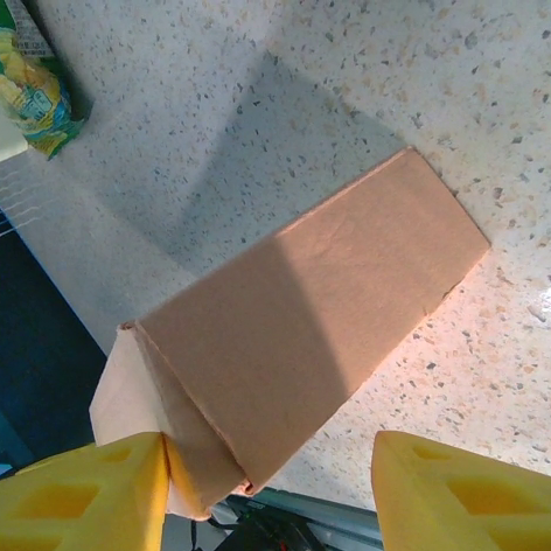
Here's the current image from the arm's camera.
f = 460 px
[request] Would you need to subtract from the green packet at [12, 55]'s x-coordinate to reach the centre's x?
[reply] no
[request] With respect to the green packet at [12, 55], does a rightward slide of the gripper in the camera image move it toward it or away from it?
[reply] away from it
